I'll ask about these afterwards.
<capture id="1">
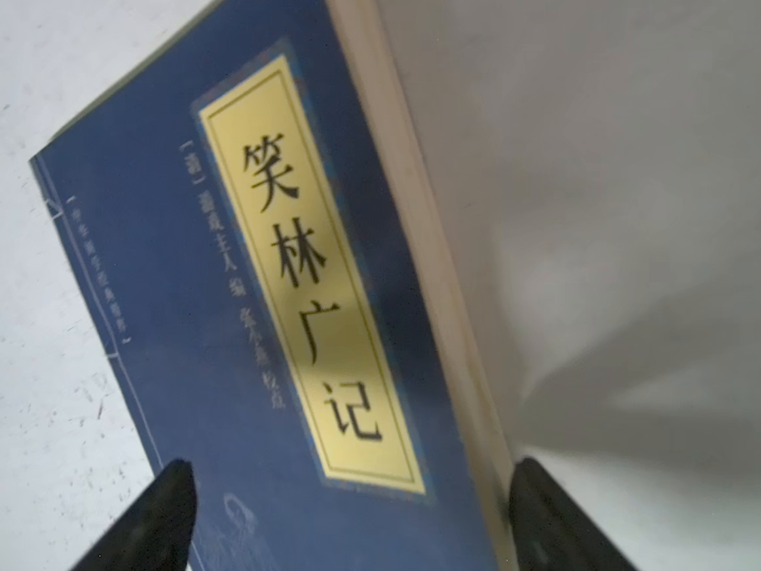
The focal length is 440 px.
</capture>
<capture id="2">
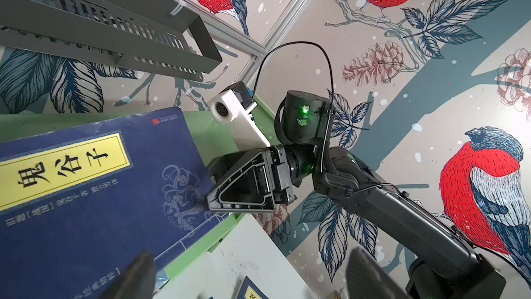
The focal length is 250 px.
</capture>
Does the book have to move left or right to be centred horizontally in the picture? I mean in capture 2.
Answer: right
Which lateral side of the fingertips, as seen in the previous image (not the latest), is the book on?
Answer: left
